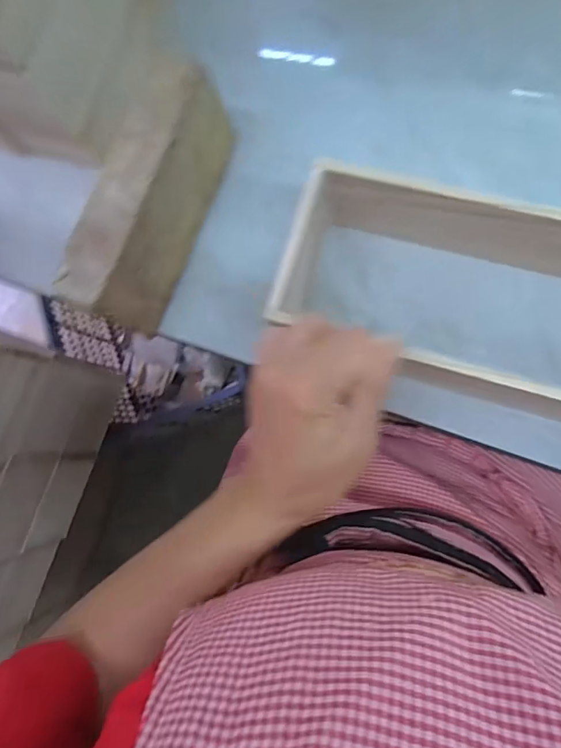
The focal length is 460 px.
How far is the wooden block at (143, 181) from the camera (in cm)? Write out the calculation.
Edges: (203, 68), (95, 313)
Physical size ≈ 22.5 cm
Size in the image = √((203 − 95)² + (313 − 68)²) = 268 px
Distance = focal length × physical size / size in the image = 460 × 22.5 / 268 = 38.6 cm
